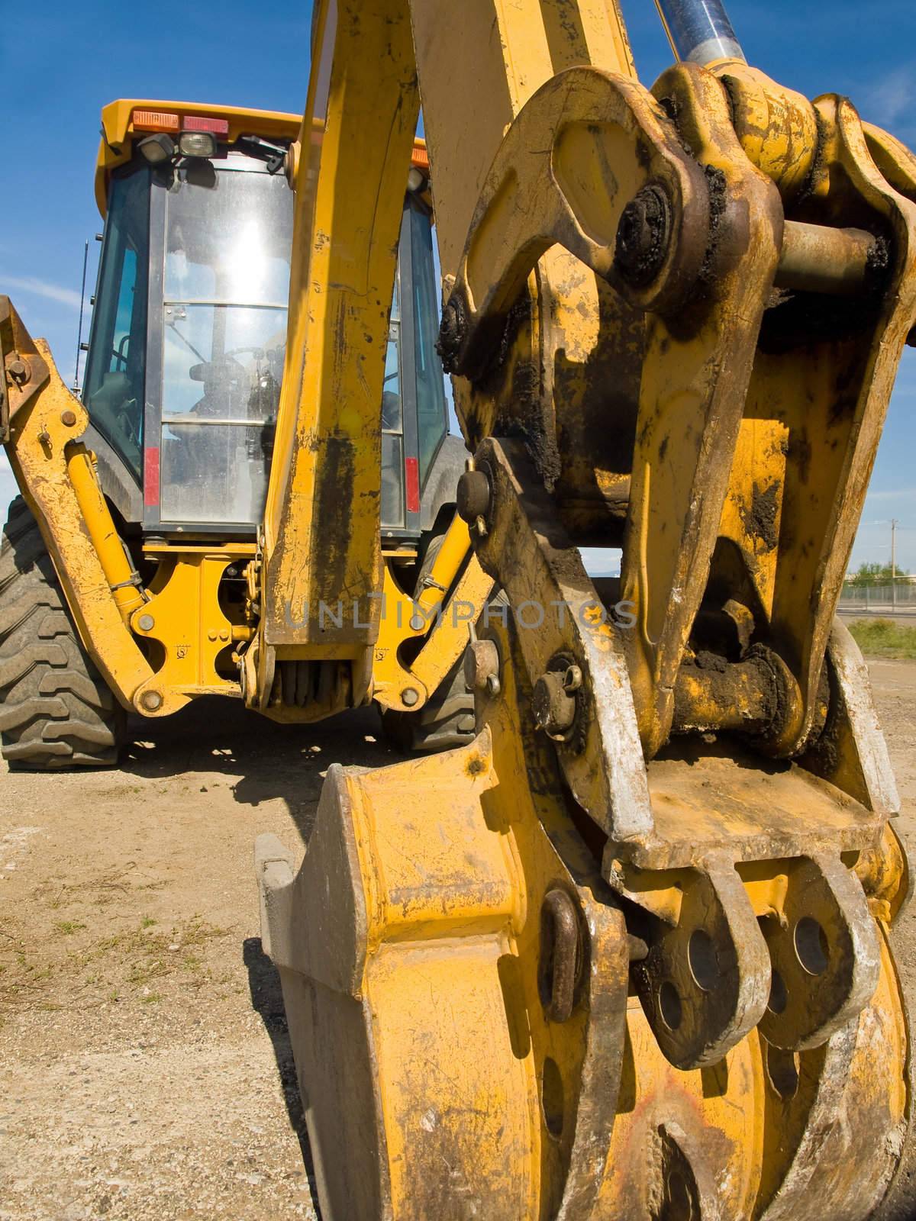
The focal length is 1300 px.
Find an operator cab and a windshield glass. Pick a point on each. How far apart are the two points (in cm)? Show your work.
Operator cab: pixel (233, 335), depth: about 478.4 cm
Windshield glass: pixel (221, 341), depth: about 477.5 cm
Offset in the image plane: about 5.0 cm
Depth offset = 478.4 - 477.5 = 0.9 cm
Distance = sqrt(offset in the image plane^2 + depth offset^2) = sqrt(5.0^2 + 0.9^2) = 5.1 cm
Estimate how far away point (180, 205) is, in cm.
476.2
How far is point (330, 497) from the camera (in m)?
3.980
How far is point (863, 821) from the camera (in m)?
2.420
